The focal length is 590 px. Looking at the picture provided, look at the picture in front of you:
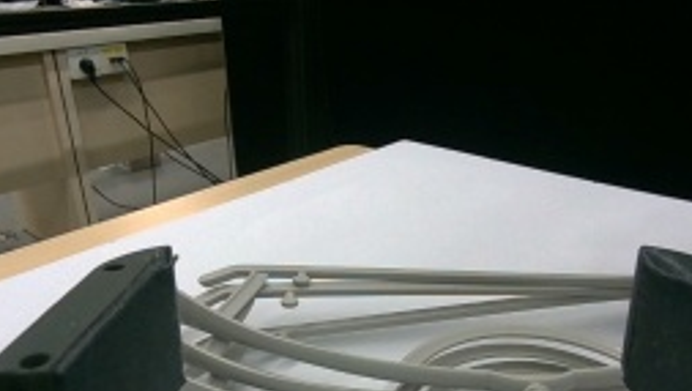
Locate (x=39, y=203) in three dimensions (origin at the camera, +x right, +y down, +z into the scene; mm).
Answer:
(-948, 27, 1840)

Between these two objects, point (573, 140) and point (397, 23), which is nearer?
point (573, 140)

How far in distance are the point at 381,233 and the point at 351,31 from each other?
3.260ft

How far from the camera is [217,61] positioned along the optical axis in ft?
5.995

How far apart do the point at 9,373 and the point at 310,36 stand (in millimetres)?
1463

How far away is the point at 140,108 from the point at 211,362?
1540mm

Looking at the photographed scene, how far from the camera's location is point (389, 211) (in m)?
0.539

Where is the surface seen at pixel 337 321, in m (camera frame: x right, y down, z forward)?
(-0.005, 0.076, 0.353)

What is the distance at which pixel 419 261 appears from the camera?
45.1 cm

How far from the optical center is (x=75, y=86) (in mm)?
1581

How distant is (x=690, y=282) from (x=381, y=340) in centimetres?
28.3

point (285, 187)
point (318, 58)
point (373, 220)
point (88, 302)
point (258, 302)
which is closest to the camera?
point (88, 302)

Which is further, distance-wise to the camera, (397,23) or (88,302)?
(397,23)

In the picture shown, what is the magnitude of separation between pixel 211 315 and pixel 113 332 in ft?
0.765

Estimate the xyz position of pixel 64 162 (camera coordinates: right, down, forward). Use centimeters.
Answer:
(-76.6, -8.7, 162.6)

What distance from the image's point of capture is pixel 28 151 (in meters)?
1.557

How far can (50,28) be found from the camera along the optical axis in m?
1.459

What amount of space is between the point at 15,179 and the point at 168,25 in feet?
1.870

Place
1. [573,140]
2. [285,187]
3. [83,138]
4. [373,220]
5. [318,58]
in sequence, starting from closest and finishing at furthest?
1. [373,220]
2. [285,187]
3. [573,140]
4. [318,58]
5. [83,138]

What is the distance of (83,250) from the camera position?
20.43 inches

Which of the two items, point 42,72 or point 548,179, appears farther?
point 42,72

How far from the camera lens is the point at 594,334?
0.352 m

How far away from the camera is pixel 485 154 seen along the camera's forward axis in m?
1.234
